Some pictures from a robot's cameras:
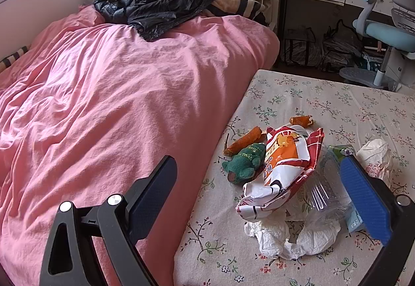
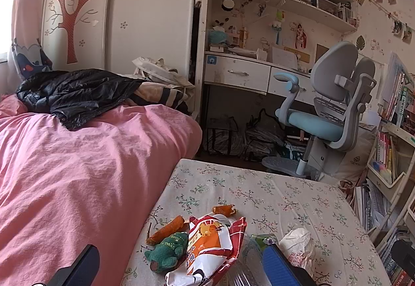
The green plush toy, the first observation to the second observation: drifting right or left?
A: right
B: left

B: left

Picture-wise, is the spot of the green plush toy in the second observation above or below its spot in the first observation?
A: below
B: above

A: below

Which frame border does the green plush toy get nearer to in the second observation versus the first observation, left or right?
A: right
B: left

B: left

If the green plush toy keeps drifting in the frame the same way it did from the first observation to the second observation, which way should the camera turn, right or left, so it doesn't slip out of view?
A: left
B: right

A: left

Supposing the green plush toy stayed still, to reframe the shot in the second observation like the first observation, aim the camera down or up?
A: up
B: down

B: down

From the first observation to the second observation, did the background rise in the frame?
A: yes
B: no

B: no

